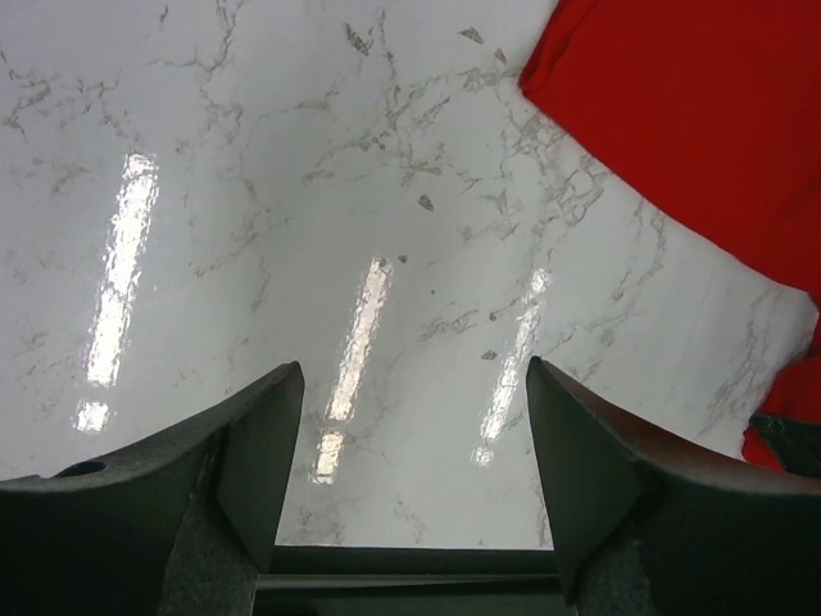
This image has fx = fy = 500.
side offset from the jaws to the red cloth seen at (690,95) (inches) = right: 7.0
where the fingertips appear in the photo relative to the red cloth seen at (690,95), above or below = below
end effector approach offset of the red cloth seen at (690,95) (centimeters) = 22.9
